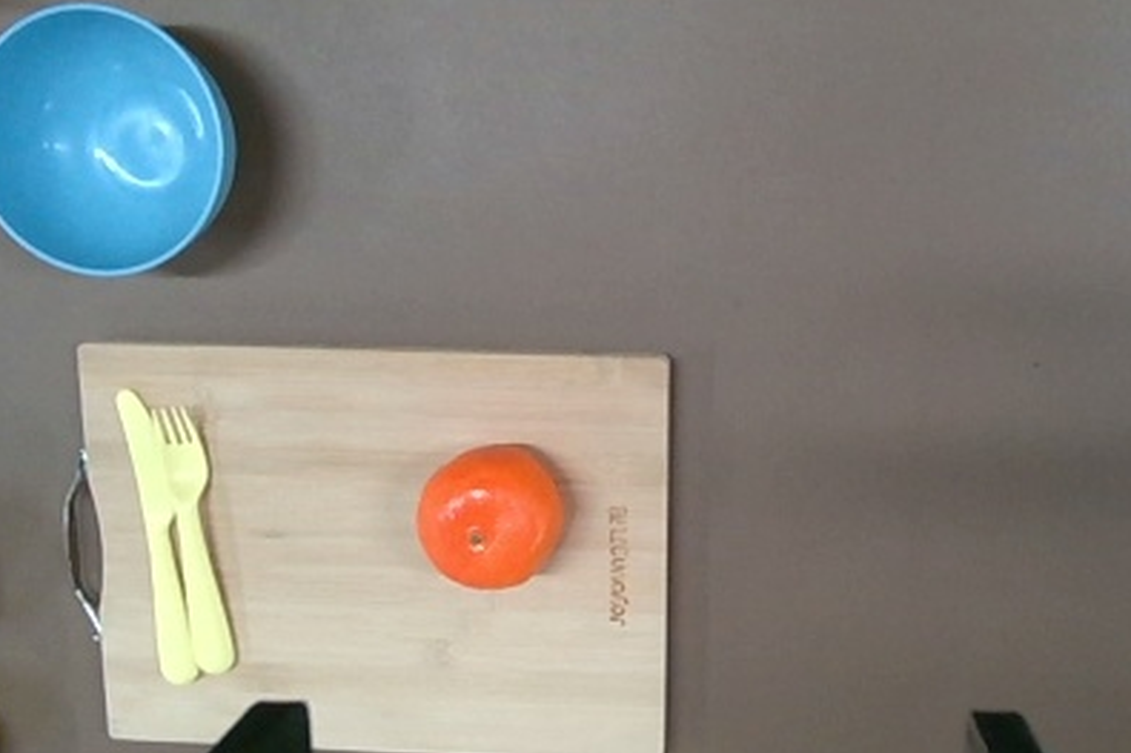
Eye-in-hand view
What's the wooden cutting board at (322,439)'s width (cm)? Just about 32.5 cm.
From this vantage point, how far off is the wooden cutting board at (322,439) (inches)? It's roughly 24.3 in from the lens.
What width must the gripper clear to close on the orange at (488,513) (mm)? I'd say 74 mm.
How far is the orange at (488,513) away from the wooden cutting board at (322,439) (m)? Approximately 0.122 m.
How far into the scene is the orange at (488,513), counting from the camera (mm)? Depth: 562 mm.
